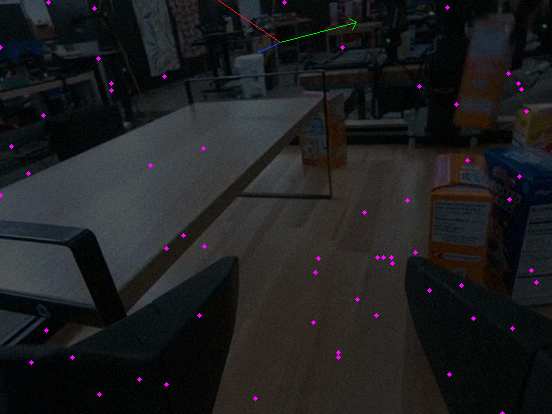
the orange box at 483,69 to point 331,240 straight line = 278 millimetres
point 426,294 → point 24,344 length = 387 millimetres
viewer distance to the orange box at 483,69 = 439 millimetres
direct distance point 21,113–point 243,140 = 3997 millimetres
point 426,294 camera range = 91 millimetres
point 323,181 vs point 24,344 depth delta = 253 millimetres
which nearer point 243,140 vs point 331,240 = Point 243,140
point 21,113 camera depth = 3511 millimetres
